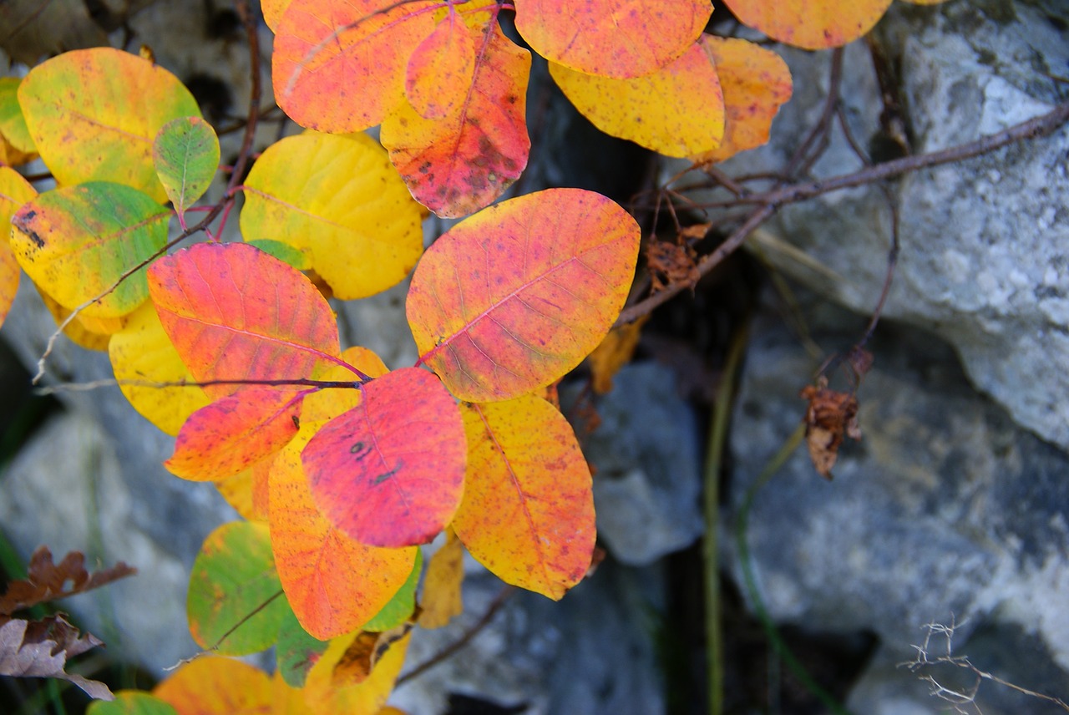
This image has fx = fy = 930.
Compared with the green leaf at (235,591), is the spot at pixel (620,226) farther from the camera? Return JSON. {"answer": false}
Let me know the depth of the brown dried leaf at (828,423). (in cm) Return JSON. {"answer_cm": 27.3}
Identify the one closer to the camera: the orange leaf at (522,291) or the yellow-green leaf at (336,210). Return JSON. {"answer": "orange leaf"}
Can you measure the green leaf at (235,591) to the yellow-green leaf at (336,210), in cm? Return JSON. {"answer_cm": 11.0}
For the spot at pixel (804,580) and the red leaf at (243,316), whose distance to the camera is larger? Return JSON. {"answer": "spot at pixel (804,580)"}
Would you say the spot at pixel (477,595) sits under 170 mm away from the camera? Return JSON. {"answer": false}
